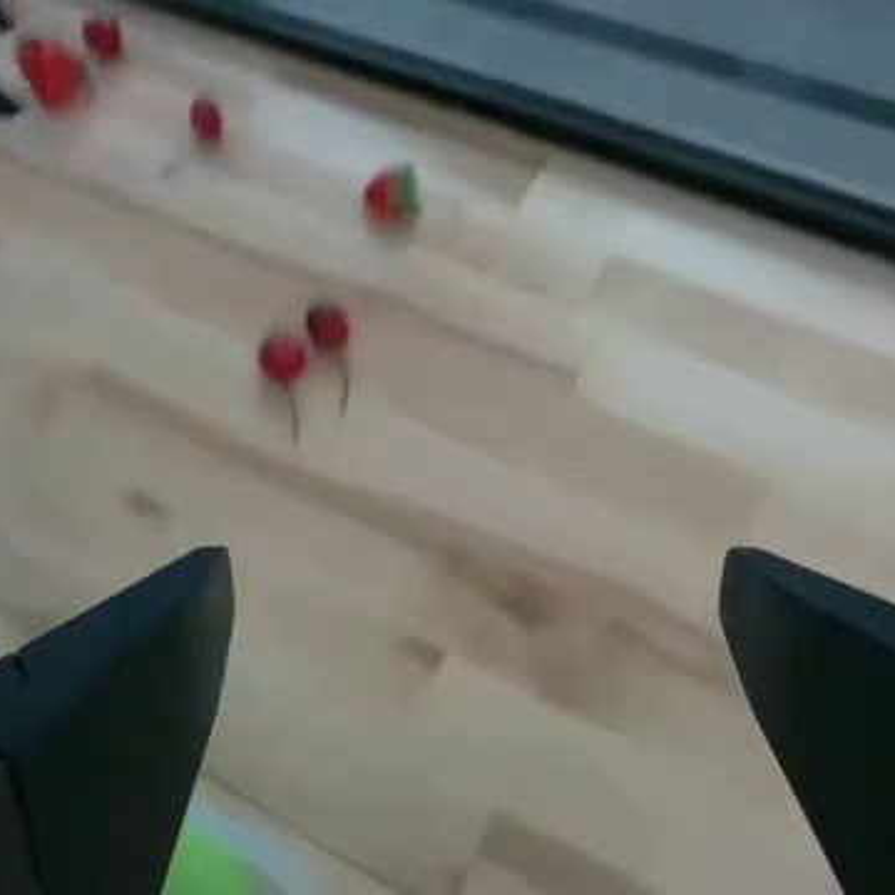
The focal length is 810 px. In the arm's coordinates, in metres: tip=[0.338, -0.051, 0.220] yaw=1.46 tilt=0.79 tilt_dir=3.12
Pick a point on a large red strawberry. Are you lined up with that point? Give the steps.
Large red strawberry: pixel (391, 200)
Where the gripper would land if lowered vertically: (504, 733)
Offset right in the picture: about -0.049 m
Offset up in the picture: about 0.261 m
Picture right, in the arm's axes = (cos(yaw), sin(yaw)) = (cos(1.46), sin(1.46)) = (0.111, 0.994)
Picture up, in the arm's axes = (-sin(yaw), cos(yaw)) = (-0.994, 0.111)
Move = offset right * picture right + offset up * picture up = -0.049 * (0.111, 0.994) + 0.261 * (-0.994, 0.111) = (-0.265, -0.020) m
Target = tip + move = (0.338, -0.051) + (-0.265, -0.020) = (0.073, -0.071) m
Distance to move = sqrt((-0.265)^2 + (-0.020)^2) = 0.266 m
Lined up (within 0.02 m)? 0.266 >= 0.02, so no
